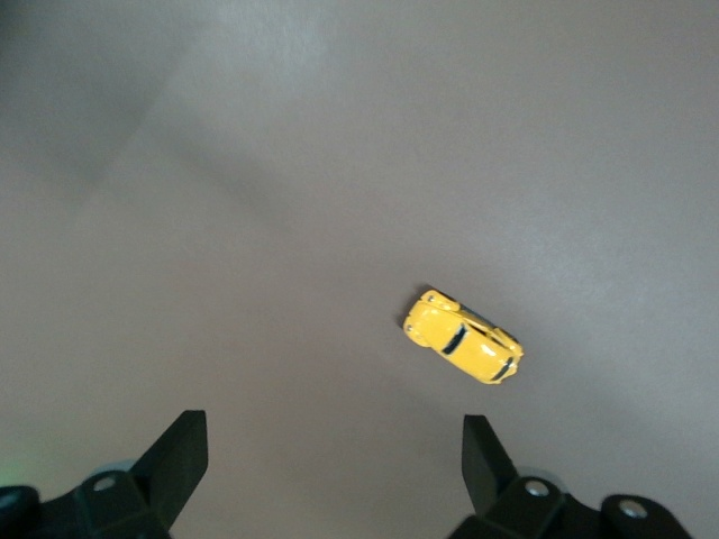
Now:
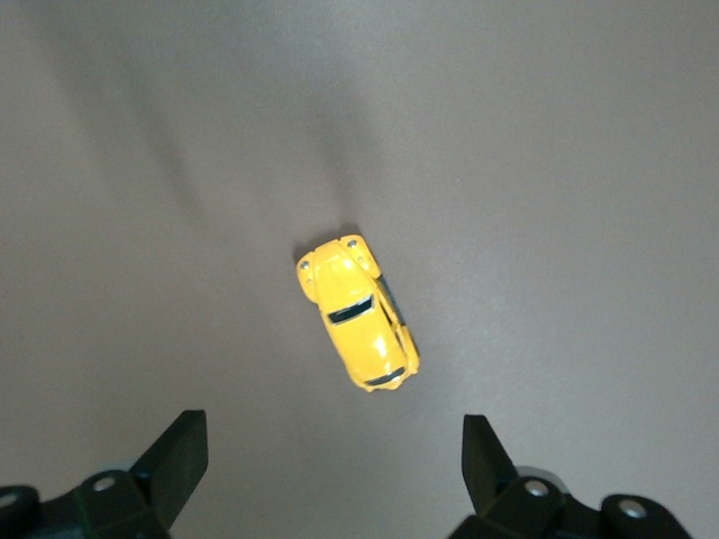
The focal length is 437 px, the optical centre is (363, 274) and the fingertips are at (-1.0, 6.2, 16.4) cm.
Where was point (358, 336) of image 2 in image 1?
[469, 353]
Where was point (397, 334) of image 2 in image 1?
[493, 338]
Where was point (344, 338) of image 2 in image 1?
[460, 359]
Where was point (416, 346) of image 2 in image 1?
[512, 337]
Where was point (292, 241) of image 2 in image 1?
[392, 315]
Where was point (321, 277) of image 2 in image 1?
[424, 329]
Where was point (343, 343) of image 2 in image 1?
[461, 362]
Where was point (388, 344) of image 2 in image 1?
[491, 347]
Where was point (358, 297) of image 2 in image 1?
[454, 329]
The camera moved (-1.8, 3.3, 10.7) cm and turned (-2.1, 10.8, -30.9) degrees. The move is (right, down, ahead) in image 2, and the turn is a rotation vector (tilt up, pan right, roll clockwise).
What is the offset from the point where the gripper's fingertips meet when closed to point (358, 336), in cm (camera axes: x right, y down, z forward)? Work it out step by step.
In image 1: (469, 353)
Lens distortion: small
With the camera's turn undone = (469, 353) rotated by (2.1, -10.8, 30.9) degrees = (338, 357)
Disparity in y = 357 - 336 = 21 px
Pixels from centre = 357 - 274 = 83 px
Depth = (focal length · move down - pixels from centre · move ahead) / disparity = (437 · 3.3 - 83 · 10.7) / 21 = (1442.1 - 888.1) / 21 = 554 / 21 = 26.4 cm
Right of the camera = (x - centre x) · depth / focal length = (358 - 363) · 26.4 / 437 = -0.3 cm
Down from the camera = (y - centre y) · depth / focal length = (336 - 274) · 26.4 / 437 = 3.7 cm
Offset = (right, down, depth) - fingertips = (-0.3, 3.7, 26.4) - (-1.0, 6.2, 16.4) = (0.7, -2.5, 10.0) cm
Would closing now pinch that exact spot? no
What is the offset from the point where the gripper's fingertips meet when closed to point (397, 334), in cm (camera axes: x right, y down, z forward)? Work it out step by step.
In image 1: (493, 338)
Lens distortion: small
With the camera's turn undone = (493, 338) rotated by (2.1, -10.8, 30.9) degrees = (366, 355)
Disparity in x = 366 - 397 = -31 px
Pixels from centre = 366 - 363 = 3 px
Depth = (focal length · move right - pixels from centre · move ahead) / disparity = (437 · (-1.8) - 3 · 10.7) / (-31) = (-786.6 - 32.1) / (-31) = -818.7 / (-31) = 26.4 cm
Right of the camera = (x - centre x) · depth / focal length = (397 - 363) · 26.4 / 437 = 2.1 cm
Down from the camera = (y - centre y) · depth / focal length = (334 - 274) · 26.4 / 437 = 3.6 cm
Offset = (right, down, depth) - fingertips = (2.1, 3.6, 26.4) - (-1.0, 6.2, 16.4) = (3.1, -2.6, 10.0) cm
Would closing now pinch that exact spot? no
